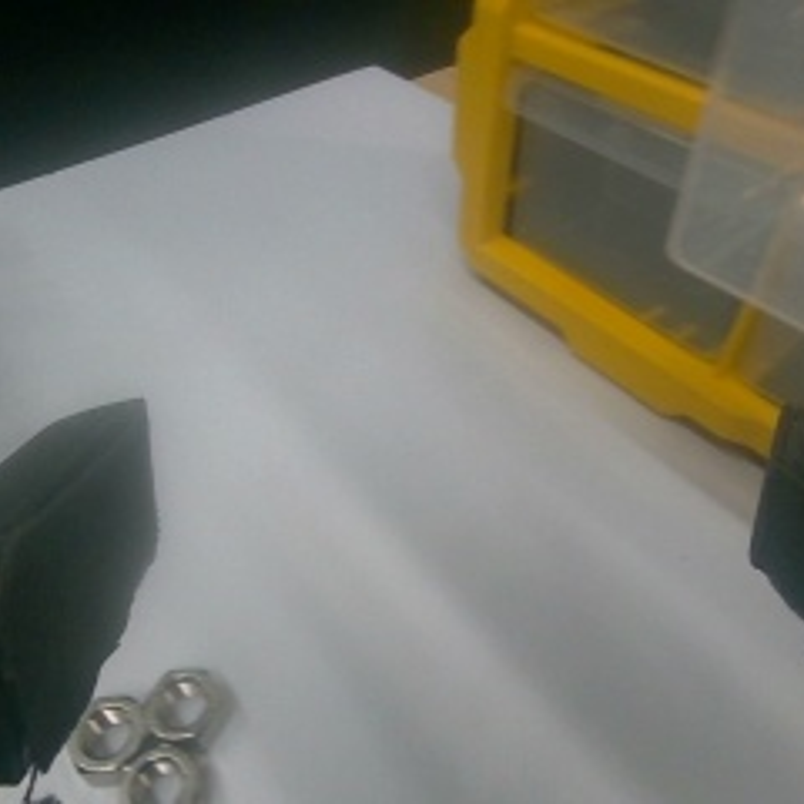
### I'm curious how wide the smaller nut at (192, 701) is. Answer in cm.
2.2cm

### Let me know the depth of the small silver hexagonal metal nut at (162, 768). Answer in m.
0.208m

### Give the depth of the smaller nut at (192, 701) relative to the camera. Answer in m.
0.222m

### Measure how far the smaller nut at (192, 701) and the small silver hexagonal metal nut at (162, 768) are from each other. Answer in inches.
0.8in

